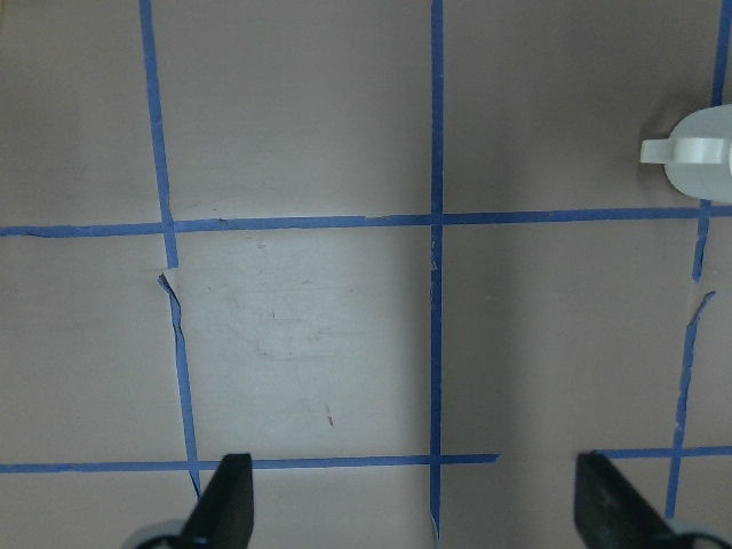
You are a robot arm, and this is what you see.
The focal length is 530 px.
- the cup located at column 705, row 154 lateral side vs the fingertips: right
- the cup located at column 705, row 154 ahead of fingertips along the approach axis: 238 mm
